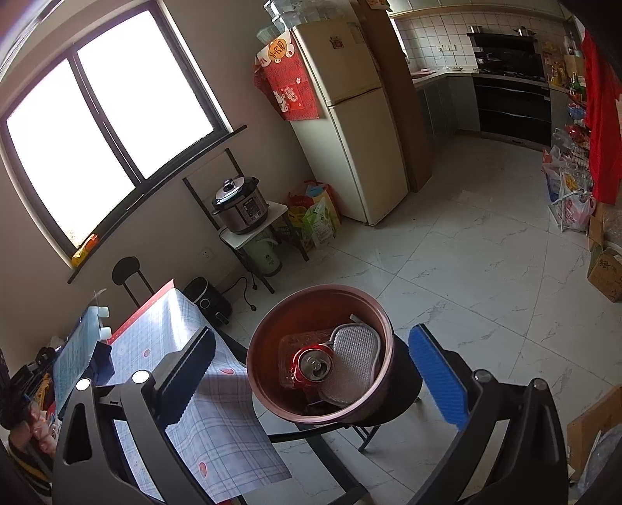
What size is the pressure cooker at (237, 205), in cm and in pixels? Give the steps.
Physical span ≈ 28.9 cm
Edges: (213, 215), (262, 196)
Span in the image = √((262 − 213)² + (215 − 196)²) = 53 px
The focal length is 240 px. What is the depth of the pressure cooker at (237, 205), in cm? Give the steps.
Distance = focal length × physical span ÷ span in the image = 240 × 28.9 ÷ 53 = 130.9 cm
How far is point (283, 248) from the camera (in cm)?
182.0
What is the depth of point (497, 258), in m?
1.028
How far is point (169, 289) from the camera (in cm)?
63.9
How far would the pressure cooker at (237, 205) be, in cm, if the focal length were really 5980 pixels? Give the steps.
Distance = focal length × physical span ÷ span in the image = 5980 × 28.9 ÷ 53 = 3260.8 cm
